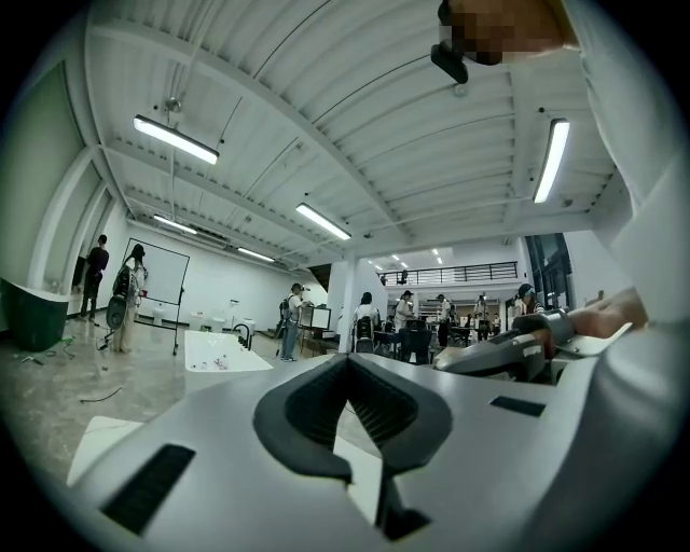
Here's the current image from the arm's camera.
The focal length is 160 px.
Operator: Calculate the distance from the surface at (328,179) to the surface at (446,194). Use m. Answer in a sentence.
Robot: They're about 1.90 m apart.
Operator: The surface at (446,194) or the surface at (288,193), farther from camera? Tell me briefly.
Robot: the surface at (288,193)
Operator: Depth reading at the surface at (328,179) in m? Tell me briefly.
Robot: Roughly 2.27 m from the viewpoint.
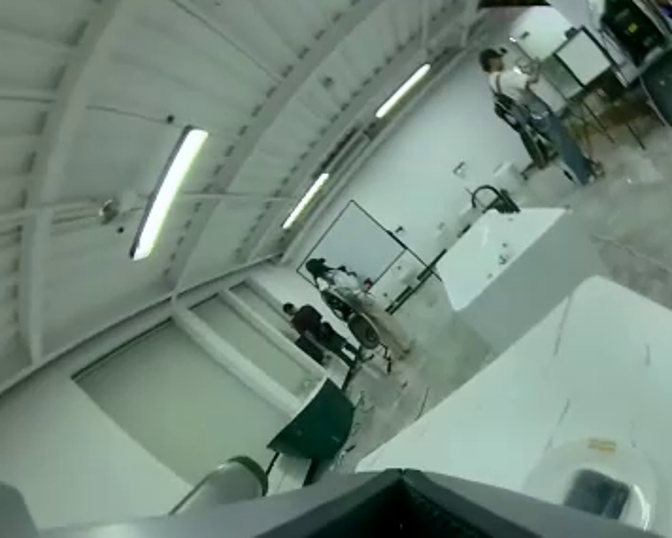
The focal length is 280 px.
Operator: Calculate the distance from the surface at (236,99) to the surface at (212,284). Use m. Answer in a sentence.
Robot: They're about 3.18 m apart.
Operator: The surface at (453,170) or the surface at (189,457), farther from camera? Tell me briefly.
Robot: the surface at (453,170)
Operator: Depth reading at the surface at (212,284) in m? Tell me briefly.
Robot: Roughly 5.08 m from the viewpoint.
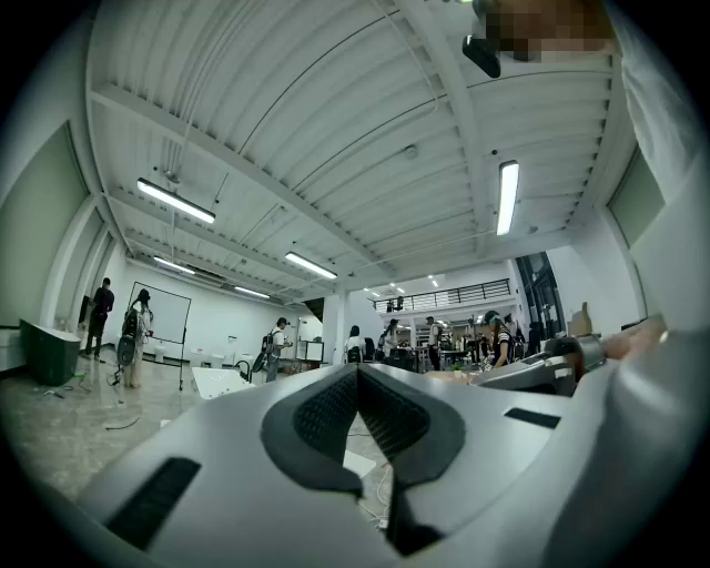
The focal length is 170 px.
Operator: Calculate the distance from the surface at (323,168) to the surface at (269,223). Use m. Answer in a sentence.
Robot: They're about 1.49 m apart.
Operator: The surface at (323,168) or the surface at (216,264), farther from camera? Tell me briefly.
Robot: the surface at (216,264)
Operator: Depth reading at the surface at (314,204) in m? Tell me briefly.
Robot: Roughly 2.25 m from the viewpoint.
